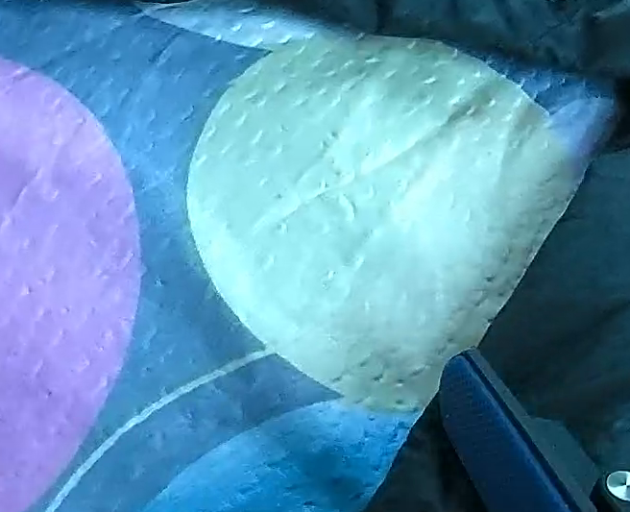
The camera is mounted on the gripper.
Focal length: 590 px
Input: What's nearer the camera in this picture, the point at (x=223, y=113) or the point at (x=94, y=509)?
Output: the point at (x=94, y=509)
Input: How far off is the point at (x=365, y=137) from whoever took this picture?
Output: 14.6 cm
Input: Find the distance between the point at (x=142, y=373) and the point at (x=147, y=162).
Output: 5.1 cm
